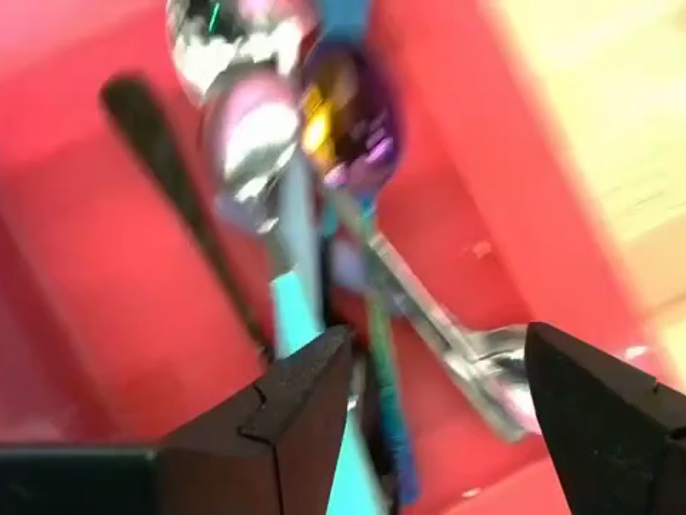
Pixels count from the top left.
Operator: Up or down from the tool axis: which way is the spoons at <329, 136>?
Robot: up
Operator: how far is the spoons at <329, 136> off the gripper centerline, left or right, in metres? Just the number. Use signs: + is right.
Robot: -0.032
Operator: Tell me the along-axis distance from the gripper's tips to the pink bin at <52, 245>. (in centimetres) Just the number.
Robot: 6.8
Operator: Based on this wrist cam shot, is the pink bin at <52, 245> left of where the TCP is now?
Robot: yes
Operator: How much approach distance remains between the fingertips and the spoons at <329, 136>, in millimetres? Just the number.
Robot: 58
